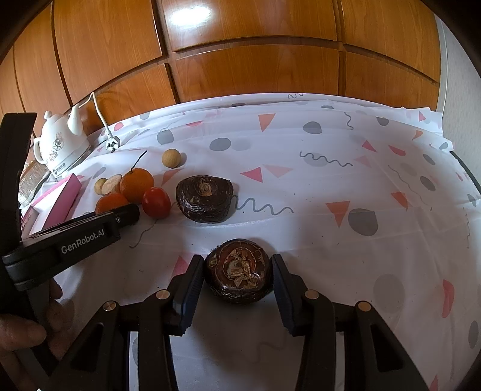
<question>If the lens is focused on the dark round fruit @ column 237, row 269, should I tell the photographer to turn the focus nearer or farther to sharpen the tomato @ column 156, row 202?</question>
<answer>farther</answer>
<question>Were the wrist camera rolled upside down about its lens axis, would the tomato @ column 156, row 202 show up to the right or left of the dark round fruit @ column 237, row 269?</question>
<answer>right</answer>
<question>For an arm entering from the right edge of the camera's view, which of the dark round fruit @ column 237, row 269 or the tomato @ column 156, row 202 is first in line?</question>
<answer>the dark round fruit</answer>
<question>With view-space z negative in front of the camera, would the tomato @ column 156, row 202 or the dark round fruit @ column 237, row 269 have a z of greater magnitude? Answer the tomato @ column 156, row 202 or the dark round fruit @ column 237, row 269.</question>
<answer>the tomato</answer>
